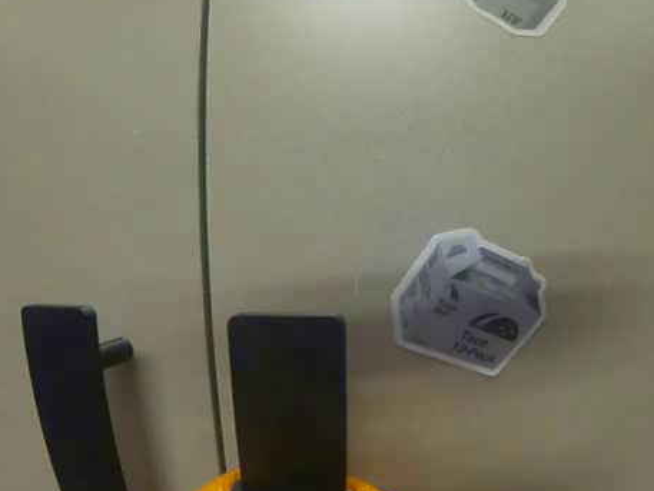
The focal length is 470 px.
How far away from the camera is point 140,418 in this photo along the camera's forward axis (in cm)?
16.1

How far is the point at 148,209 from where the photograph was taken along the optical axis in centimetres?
15.8

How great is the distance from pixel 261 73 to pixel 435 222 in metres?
0.084

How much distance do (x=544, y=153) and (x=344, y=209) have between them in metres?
0.071

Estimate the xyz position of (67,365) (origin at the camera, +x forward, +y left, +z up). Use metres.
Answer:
(0.113, 0.074, -0.038)

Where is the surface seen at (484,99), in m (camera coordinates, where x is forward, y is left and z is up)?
(0.141, -0.053, 0.056)

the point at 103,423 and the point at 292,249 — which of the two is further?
the point at 292,249

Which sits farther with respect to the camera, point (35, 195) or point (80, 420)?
point (35, 195)

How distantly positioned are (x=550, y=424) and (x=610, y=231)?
0.255 feet

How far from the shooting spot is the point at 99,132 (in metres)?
0.161

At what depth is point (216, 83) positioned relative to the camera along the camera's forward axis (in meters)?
0.154

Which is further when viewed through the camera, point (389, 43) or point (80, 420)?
point (389, 43)

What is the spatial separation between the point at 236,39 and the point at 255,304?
4.34 inches

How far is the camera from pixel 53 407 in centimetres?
11.3

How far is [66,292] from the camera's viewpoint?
16.3cm

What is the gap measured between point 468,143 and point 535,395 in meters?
0.098

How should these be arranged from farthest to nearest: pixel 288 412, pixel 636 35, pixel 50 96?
pixel 50 96
pixel 636 35
pixel 288 412

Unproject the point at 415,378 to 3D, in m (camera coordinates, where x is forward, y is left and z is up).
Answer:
(0.143, -0.030, -0.049)

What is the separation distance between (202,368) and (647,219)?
17.0 cm

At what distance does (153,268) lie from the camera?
157 millimetres

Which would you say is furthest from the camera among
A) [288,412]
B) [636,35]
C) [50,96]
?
[50,96]

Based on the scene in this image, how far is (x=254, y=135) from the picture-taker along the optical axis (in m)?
0.152

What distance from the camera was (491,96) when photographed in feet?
0.461
